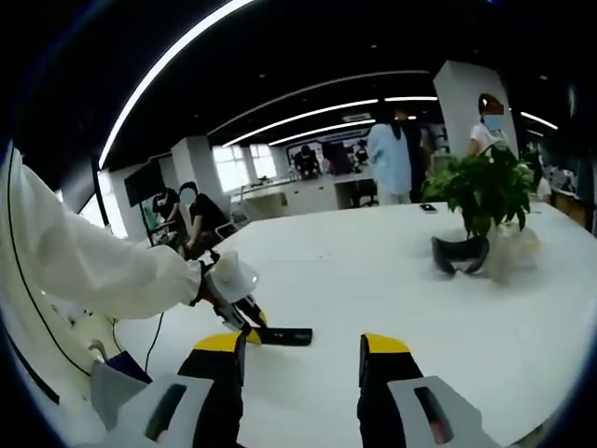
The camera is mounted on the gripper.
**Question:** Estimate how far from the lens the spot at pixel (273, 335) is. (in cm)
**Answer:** The depth is 36 centimeters.

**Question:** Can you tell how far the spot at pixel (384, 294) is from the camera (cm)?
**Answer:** Roughly 42 centimeters.

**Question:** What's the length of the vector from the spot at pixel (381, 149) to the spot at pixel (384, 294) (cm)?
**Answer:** The distance is about 151 centimeters.

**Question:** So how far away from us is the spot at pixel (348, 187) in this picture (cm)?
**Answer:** About 298 centimeters from the camera.

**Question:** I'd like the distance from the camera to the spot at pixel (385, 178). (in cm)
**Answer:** 160 centimeters from the camera.

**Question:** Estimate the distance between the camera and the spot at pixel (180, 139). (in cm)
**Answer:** Approximately 331 centimeters.

